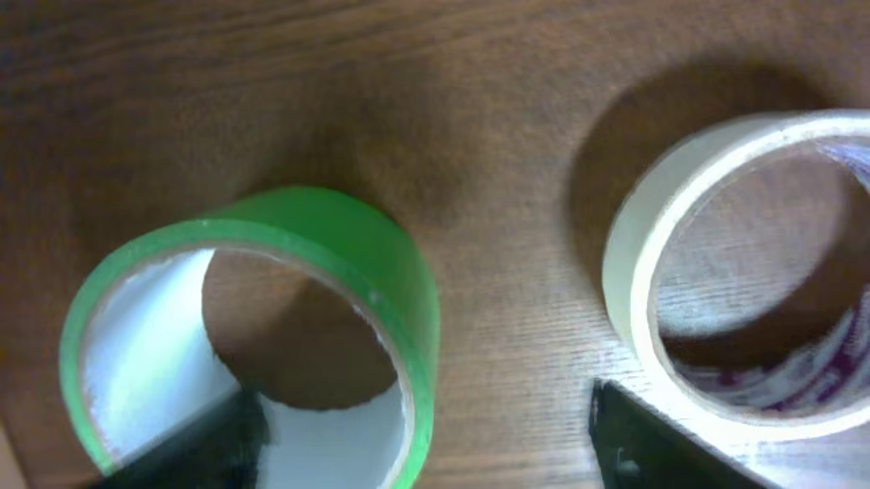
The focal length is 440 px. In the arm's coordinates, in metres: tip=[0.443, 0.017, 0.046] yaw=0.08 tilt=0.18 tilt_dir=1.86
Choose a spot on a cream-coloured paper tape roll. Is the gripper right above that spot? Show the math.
Cream-coloured paper tape roll: pixel (805, 400)
Where the gripper would land: (430, 395)
Gap right in the picture: about 0.112 m
Gap up in the picture: about -0.021 m
Picture right, in the arm's axes = (cos(yaw), sin(yaw)) = (cos(0.08), sin(0.08)) = (0.997, 0.080)
Picture up, in the arm's axes = (-sin(yaw), cos(yaw)) = (-0.080, 0.997)
Move = gap right * picture right + gap up * picture up = 0.112 * (0.997, 0.080) + (-0.021) * (-0.080, 0.997) = (0.113, -0.012) m
Target = tip + move = (0.443, 0.017) + (0.113, -0.012) = (0.556, 0.005) m
Length of the move = sqrt(0.113^2 + (-0.012)^2) = 0.114 m
Lined up (within 0.02 m)? 0.114 >= 0.02, so no
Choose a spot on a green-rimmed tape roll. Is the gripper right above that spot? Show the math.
Green-rimmed tape roll: pixel (143, 372)
Where the gripper would land: (430, 395)
Gap right in the picture: about -0.080 m
Gap up in the picture: about -0.009 m, ignoring height (the point only appears above the landing spot because of the viewpoint)
Picture right, in the arm's axes = (cos(yaw), sin(yaw)) = (cos(0.08), sin(0.08)) = (0.997, 0.080)
Picture up, in the arm's axes = (-sin(yaw), cos(yaw)) = (-0.080, 0.997)
Move = gap right * picture right + gap up * picture up = -0.080 * (0.997, 0.080) + (-0.009) * (-0.080, 0.997) = (-0.079, -0.015) m
Target = tip + move = (0.443, 0.017) + (-0.079, -0.015) = (0.364, 0.002) m
Length of the move = sqrt((-0.079)^2 + (-0.015)^2) = 0.080 m
Lined up (within 0.02 m)? 0.080 >= 0.02, so no
